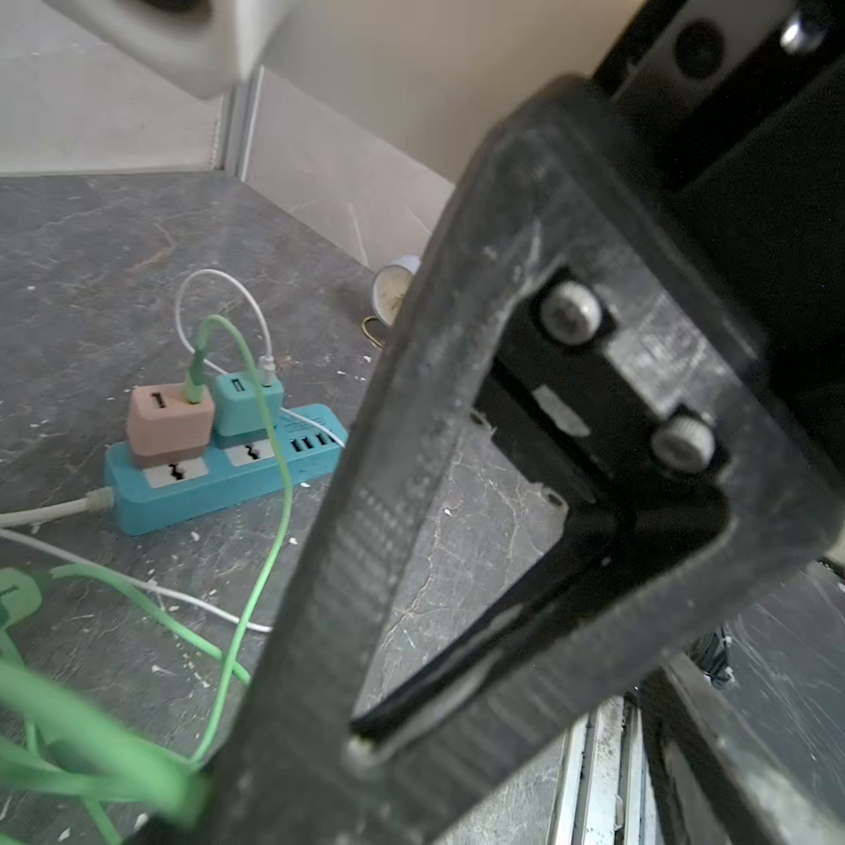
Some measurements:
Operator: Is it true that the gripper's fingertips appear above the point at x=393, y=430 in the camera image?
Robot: no
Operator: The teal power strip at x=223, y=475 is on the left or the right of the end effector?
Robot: left
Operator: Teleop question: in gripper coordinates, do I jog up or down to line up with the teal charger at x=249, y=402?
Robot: down
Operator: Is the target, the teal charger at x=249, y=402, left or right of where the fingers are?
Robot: left
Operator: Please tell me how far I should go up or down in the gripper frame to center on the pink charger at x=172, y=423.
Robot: 53 mm down
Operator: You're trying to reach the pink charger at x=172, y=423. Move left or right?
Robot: left
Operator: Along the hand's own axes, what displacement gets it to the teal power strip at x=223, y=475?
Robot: 182 mm to the left / 100 mm down / 207 mm forward
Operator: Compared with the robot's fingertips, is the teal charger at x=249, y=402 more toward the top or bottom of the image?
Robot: top
